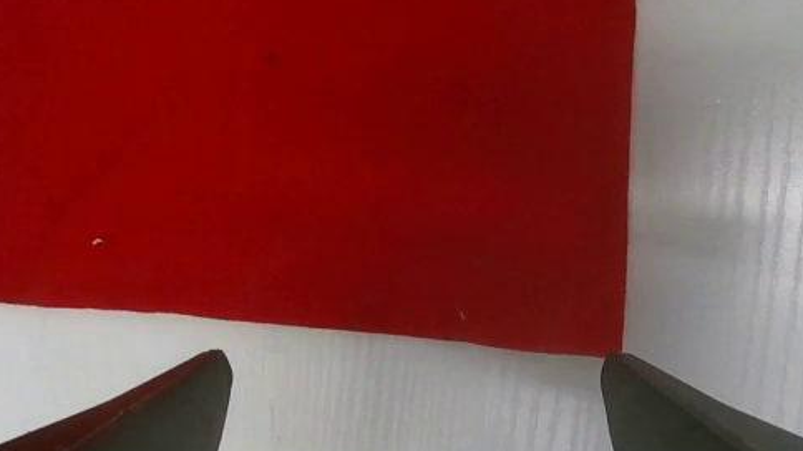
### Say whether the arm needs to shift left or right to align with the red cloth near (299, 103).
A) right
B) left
B

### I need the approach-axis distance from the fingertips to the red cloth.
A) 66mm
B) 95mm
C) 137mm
B

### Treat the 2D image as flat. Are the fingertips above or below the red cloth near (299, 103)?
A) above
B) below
B

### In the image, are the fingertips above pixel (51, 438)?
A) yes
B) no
A

